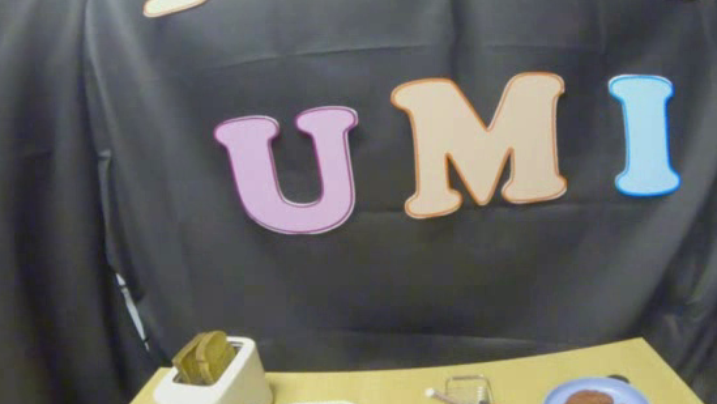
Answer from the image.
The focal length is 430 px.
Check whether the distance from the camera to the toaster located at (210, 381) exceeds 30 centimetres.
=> Yes
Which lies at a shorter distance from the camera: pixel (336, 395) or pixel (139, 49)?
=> Pixel (336, 395)
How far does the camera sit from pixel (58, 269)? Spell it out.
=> Eighty-two centimetres
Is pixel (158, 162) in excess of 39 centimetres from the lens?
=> Yes
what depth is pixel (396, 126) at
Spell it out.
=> Eighty-five centimetres
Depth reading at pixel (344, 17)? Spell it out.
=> Eighty-two centimetres
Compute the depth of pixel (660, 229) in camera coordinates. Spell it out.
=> Eighty-two centimetres
